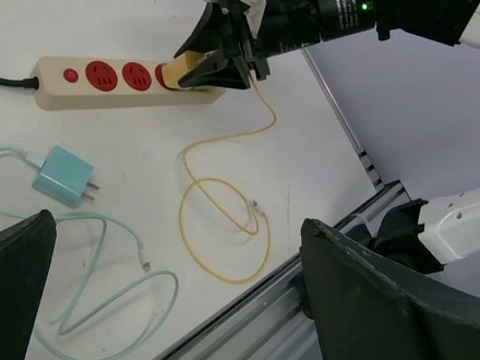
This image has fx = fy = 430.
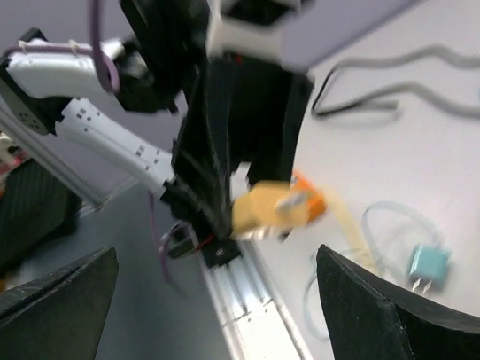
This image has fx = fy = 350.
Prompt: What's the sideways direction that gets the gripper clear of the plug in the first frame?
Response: Right

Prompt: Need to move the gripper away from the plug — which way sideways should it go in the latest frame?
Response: Left

